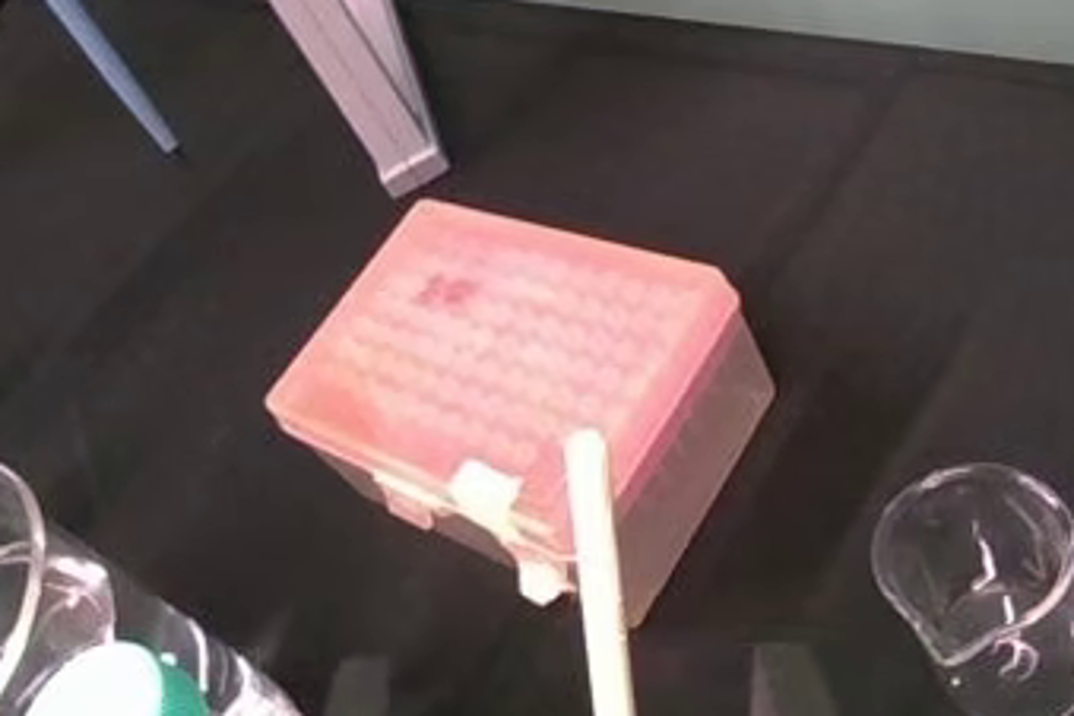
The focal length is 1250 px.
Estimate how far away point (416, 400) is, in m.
0.34
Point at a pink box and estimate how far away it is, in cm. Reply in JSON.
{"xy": [486, 337], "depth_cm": 34.0}
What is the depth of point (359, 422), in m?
0.34
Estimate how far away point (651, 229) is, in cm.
41.8
